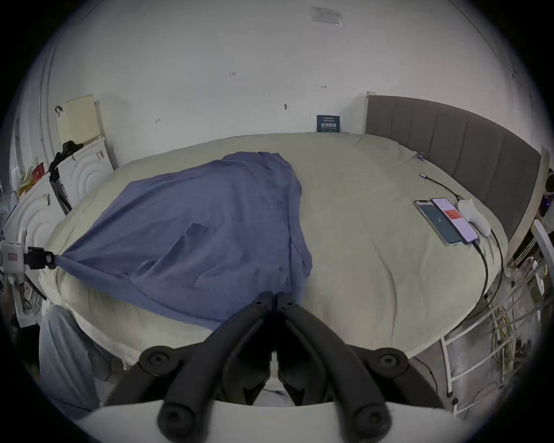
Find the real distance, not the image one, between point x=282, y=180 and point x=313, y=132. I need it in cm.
Around 92.7 centimeters
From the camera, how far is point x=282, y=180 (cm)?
Around 35.5 centimeters
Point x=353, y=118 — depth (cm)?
Around 97.5 centimeters
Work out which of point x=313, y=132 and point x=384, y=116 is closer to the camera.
Point x=384, y=116
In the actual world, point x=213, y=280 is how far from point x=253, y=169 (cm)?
Around 30.3 centimeters
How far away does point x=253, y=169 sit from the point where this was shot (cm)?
Around 39.8 centimeters
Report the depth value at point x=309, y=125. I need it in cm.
Around 102.3 centimeters
